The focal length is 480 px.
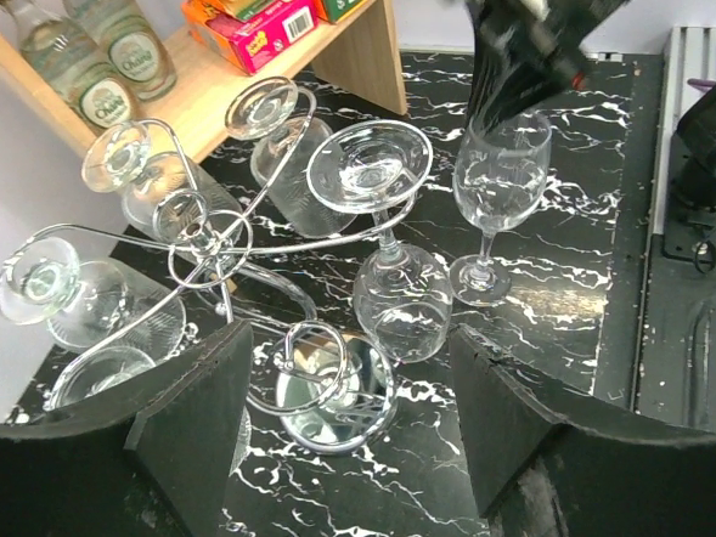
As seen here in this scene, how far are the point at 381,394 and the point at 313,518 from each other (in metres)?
0.149

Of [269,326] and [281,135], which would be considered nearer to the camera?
[281,135]

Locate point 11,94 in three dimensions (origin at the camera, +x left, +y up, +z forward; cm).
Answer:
(41.6, 21.0, 56.3)

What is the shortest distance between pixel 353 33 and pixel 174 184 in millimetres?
453

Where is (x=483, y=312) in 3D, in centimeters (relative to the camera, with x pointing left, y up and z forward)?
(-15.1, -5.4, 57.2)

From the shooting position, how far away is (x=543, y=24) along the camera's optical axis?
0.284 metres

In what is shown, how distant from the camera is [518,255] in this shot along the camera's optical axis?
59.9 cm

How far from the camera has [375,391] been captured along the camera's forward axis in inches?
21.32

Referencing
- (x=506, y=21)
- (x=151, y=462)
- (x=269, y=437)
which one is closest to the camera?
(x=151, y=462)

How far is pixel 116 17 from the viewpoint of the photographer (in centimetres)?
47.3

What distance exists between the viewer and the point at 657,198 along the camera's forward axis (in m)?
0.593

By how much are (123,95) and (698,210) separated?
66.0 cm

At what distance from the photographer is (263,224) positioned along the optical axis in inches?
27.89

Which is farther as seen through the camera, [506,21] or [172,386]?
[506,21]

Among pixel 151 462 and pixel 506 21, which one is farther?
pixel 506 21

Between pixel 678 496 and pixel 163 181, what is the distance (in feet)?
1.157

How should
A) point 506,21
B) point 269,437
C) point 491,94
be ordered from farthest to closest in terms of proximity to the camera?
point 269,437 > point 491,94 > point 506,21

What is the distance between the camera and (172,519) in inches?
3.32

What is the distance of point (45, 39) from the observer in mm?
427

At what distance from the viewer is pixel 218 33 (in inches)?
20.53

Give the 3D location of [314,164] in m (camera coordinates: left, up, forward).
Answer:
(0.025, 0.059, 0.271)

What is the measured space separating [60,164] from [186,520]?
0.688m

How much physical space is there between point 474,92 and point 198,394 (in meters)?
0.334
